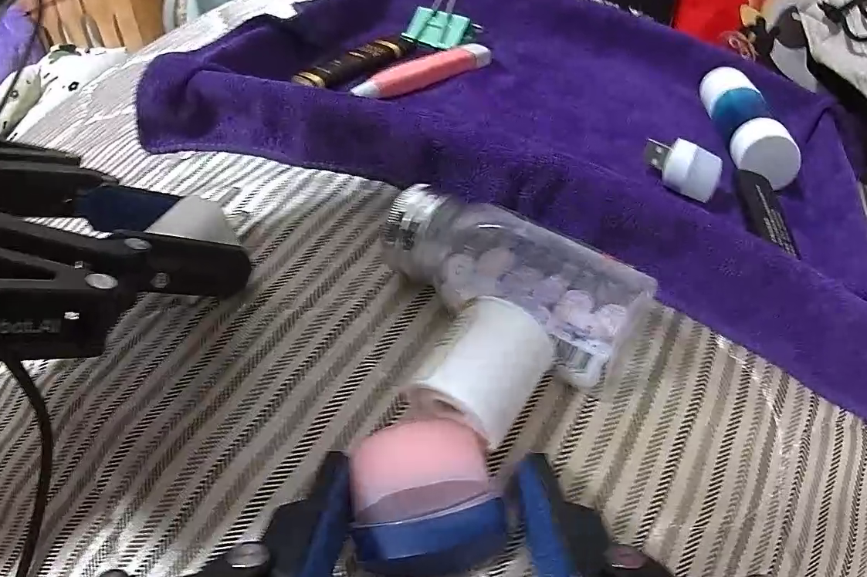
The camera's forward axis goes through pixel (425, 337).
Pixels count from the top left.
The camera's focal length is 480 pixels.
Q1. Give three numbers, x, y, z, in cm: the position of the white cylinder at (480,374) relative to the camera, with axes x right, y down, z forward.
A1. (1.0, 0.7, 11.3)

